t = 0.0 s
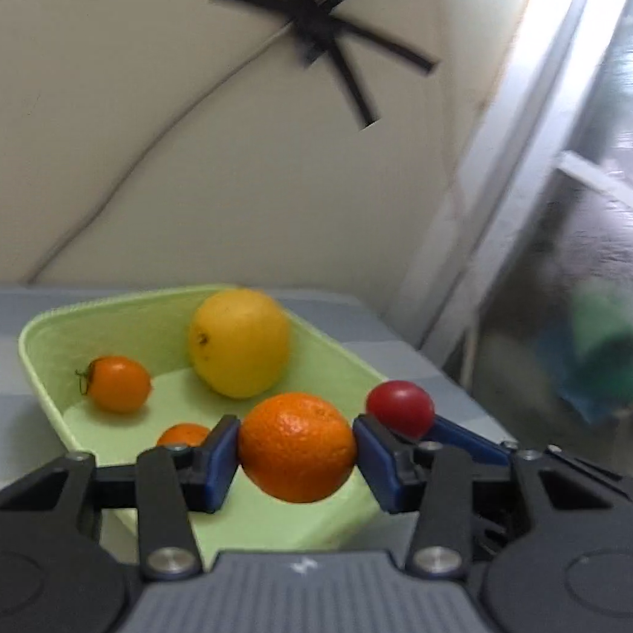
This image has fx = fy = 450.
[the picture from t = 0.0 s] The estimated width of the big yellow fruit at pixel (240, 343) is 0.062 m.
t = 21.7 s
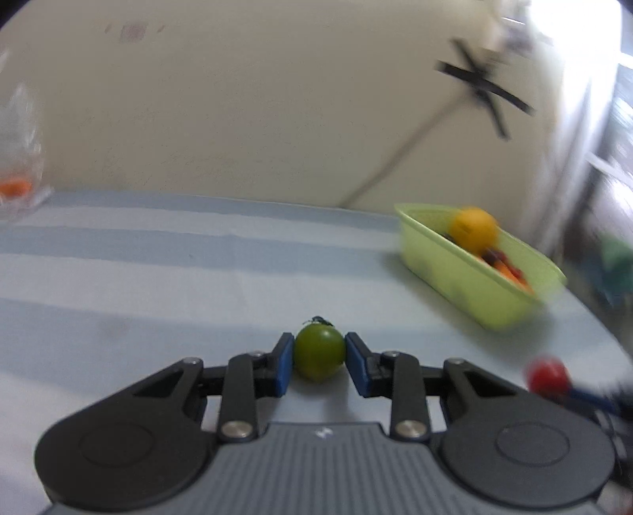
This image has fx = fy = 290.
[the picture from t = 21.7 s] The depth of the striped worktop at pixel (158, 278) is 0.202 m.
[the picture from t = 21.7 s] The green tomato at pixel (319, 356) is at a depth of 0.137 m.
